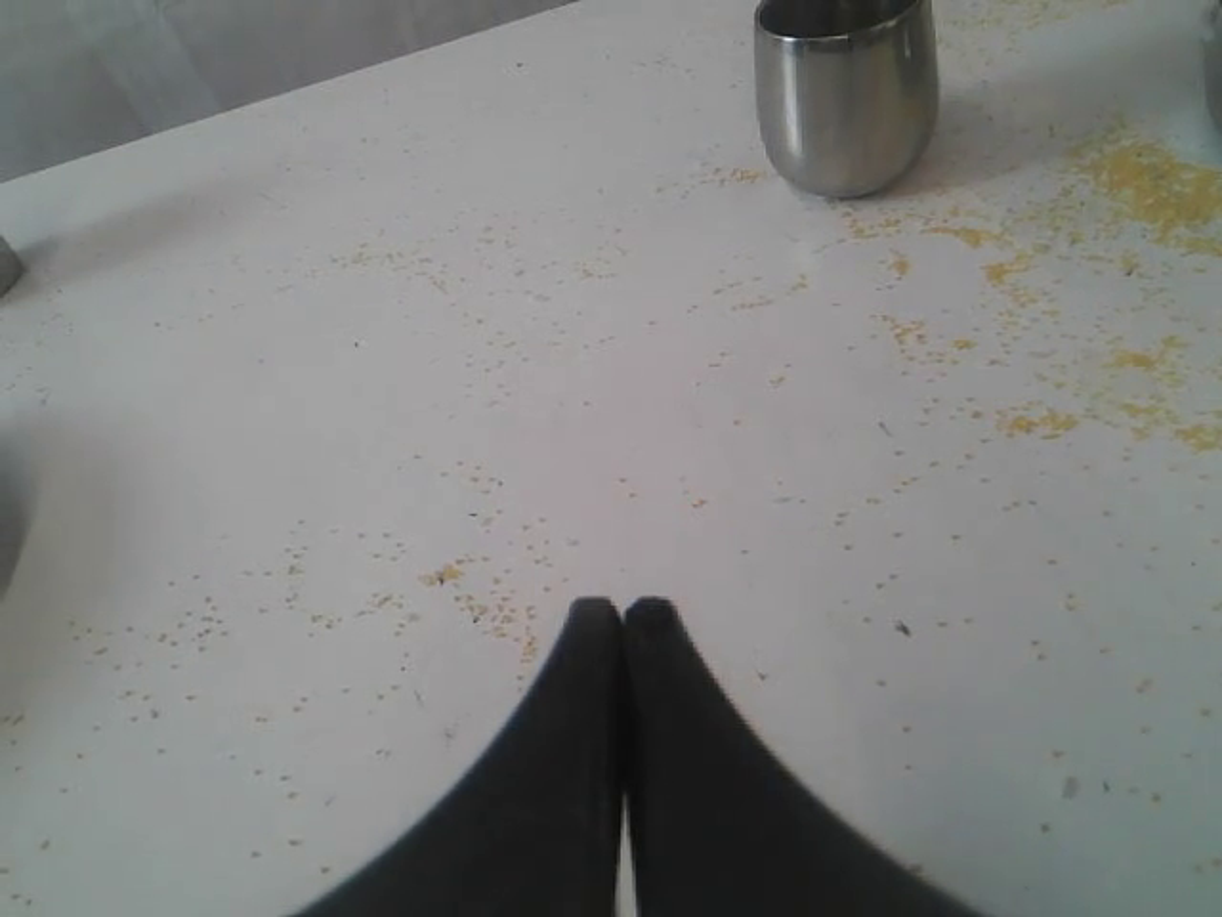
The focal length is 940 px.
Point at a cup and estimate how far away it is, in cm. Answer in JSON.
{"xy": [844, 90], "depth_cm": 36.2}
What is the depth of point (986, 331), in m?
0.329
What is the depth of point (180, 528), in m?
0.357
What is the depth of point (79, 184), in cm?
64.9
